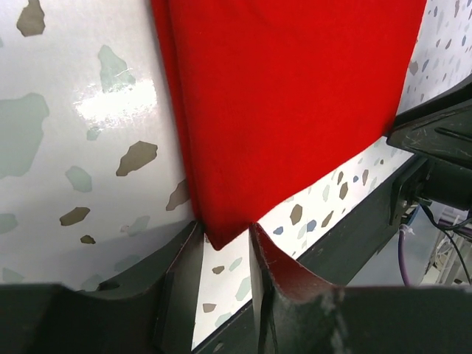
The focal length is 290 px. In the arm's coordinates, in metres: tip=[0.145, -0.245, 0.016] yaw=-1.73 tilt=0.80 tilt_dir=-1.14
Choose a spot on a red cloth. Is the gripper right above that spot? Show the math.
Red cloth: at (285, 88)
Spot straight below the gripper: (222, 225)
Offset right in the image ≈ 0.046 m
Offset up in the image ≈ 0.064 m
Image right, in the arm's axes = (cos(yaw), sin(yaw)) = (cos(-1.73), sin(-1.73)) = (-0.159, -0.987)
Image up, in the arm's axes = (-sin(yaw), cos(yaw)) = (0.987, -0.159)
Move = offset right · image right + offset up · image up = 0.046 · (-0.159, -0.987) + 0.064 · (0.987, -0.159) = (0.056, -0.056) m
New position = tip + move = (0.145, -0.245) + (0.056, -0.056) = (0.201, -0.301) m
Length of the move = √(0.056² + (-0.056)²) = 0.079 m
Lined up (within 0.02 m)? 0.079 ≥ 0.02, so no
